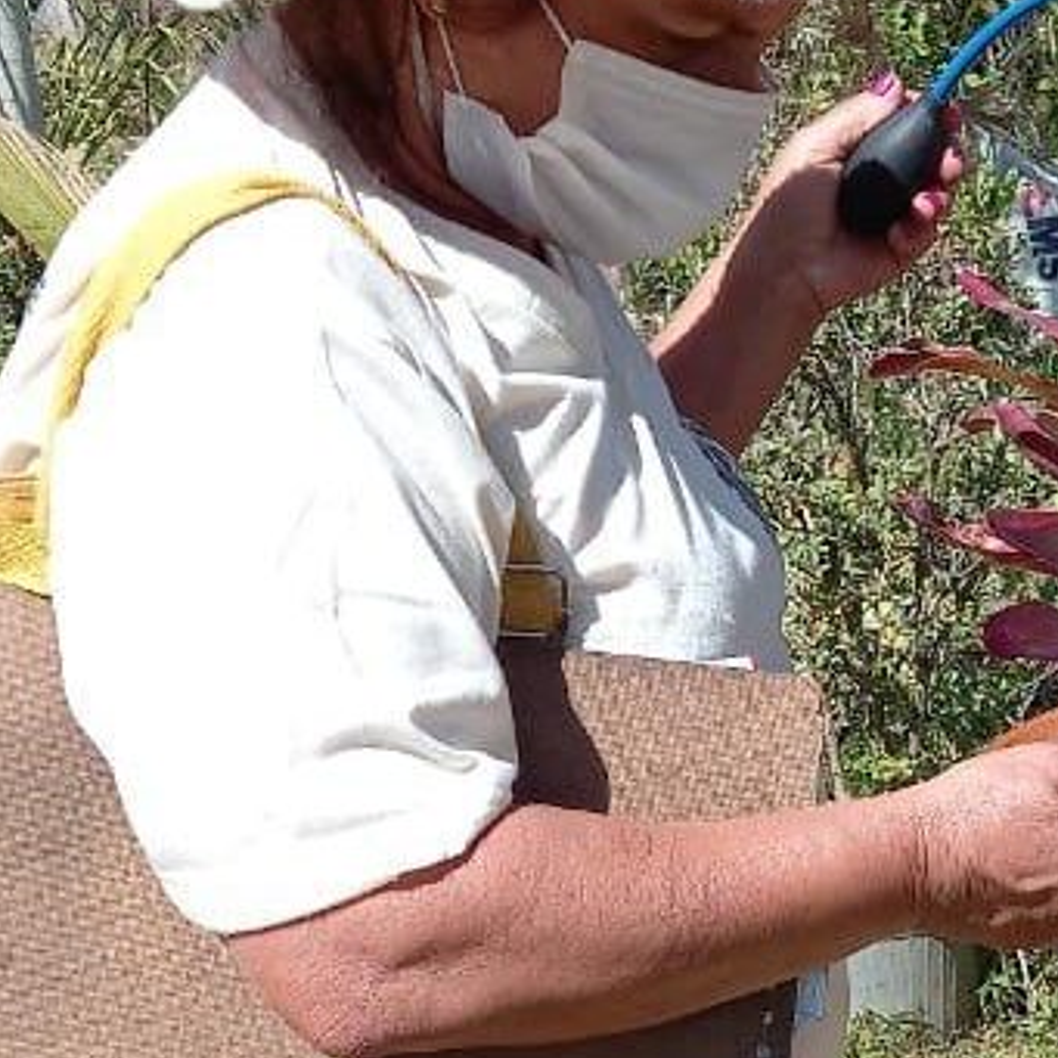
Looking at this photo, what's the depth of the white face mask in cm? No need to be exact. -> The camera is 144 cm from the white face mask.
Please report the distance between the lens and pixel (x=69, y=826). I need it in cm. No need to be exact. -> I'd say 134 cm.
Let me know the depth of pixel (x=569, y=898). I need it in cm. No need to be exact. -> Maybe 129 cm.
Give me the range from the camera to pixel (x=314, y=150). I need it in cm. No need to be exact. -> 138 cm from the camera.
how far away is the white face mask at (x=603, y=150) from pixel (x=69, y=826)
I need it in cm. No need to be exact. -> That's roughly 34 cm.
If I'm looking through this camera, how far away is pixel (x=345, y=417) in cm? No need to be exact. -> Pixel (x=345, y=417) sits about 128 cm away.
